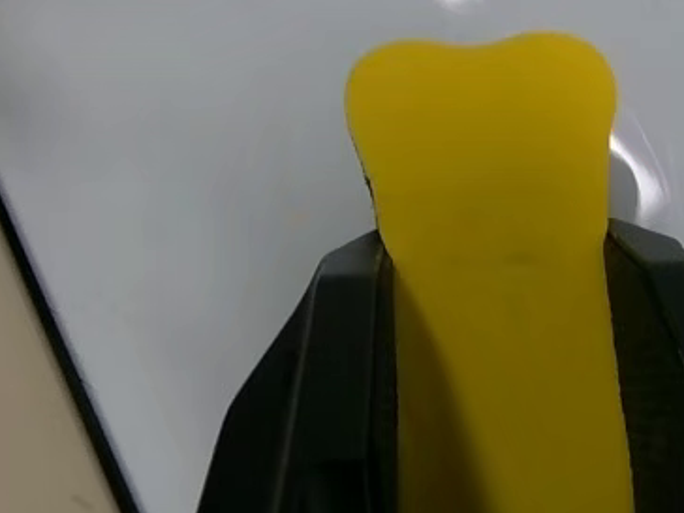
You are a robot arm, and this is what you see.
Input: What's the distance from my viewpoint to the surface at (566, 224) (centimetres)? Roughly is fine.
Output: 9 centimetres.
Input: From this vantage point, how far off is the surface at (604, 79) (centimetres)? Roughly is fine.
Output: 9 centimetres.
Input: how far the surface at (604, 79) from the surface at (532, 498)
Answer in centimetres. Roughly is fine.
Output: 5 centimetres.
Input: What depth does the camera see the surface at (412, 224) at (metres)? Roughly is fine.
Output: 0.09 metres.
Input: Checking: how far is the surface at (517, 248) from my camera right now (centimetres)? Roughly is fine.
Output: 9 centimetres.
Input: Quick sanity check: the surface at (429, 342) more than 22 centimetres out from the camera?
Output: No.
